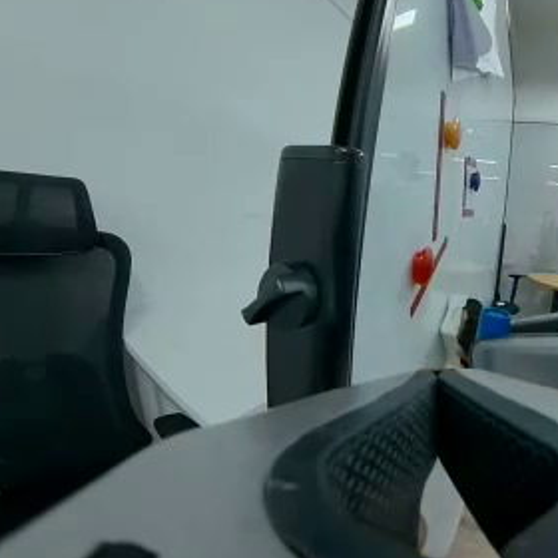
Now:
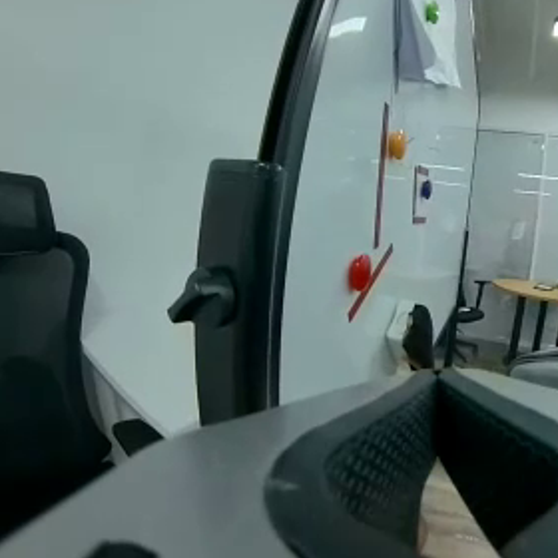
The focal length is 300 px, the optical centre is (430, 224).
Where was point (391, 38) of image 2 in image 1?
[445, 25]
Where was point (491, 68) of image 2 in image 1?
[522, 58]
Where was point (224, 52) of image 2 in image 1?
[256, 52]
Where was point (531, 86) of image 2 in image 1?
out of view
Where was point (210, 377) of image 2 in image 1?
[283, 380]
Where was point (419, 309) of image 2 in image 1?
[472, 304]
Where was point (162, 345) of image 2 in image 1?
[202, 340]
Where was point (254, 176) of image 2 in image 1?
[335, 162]
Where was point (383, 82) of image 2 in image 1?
[439, 70]
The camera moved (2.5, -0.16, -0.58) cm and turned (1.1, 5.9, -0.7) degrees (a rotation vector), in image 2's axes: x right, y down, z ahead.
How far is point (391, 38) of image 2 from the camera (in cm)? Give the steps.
In image 1: (445, 25)
Lens distortion: too large to triangulate
Depth ≈ 23.8 cm
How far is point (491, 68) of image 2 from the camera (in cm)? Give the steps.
In image 1: (522, 58)
Lens distortion: too large to triangulate
Depth ≈ 343.8 cm
